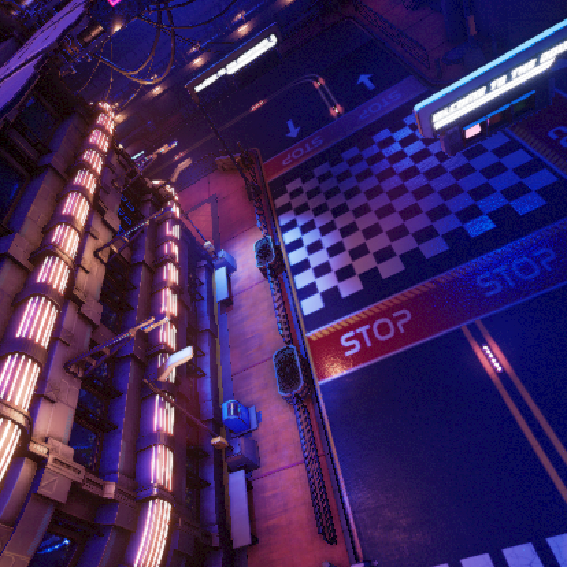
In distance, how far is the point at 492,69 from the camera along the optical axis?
447 inches

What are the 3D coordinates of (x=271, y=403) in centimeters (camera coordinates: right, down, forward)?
(-50, 476, 1670)

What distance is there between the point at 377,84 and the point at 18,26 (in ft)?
69.3

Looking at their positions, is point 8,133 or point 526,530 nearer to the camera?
point 526,530

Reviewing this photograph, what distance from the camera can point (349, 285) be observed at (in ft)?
63.7

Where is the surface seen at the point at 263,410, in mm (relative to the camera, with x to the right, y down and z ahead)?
(-817, 5031, 16660)

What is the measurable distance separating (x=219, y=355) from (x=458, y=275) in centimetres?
1051

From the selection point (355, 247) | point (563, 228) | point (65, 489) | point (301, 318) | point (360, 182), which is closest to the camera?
point (65, 489)

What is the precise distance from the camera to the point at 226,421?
15660mm

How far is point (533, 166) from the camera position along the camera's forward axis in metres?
19.3

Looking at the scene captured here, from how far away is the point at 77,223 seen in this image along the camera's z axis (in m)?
12.8

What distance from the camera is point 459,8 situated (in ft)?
90.2

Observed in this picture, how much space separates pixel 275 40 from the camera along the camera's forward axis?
23.3 m

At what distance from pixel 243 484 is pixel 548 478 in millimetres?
8823

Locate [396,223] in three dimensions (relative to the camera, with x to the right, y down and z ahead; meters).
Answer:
(5.01, -2.52, 20.73)

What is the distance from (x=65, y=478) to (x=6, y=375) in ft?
8.44

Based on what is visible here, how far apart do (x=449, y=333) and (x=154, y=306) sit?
1075cm

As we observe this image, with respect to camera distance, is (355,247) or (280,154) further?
(280,154)

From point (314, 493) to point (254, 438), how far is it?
423 centimetres

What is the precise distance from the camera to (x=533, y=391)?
1308 centimetres

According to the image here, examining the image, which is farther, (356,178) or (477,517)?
(356,178)

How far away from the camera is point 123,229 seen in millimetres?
18954

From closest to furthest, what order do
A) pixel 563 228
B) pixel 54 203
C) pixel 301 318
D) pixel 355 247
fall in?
1. pixel 54 203
2. pixel 563 228
3. pixel 301 318
4. pixel 355 247
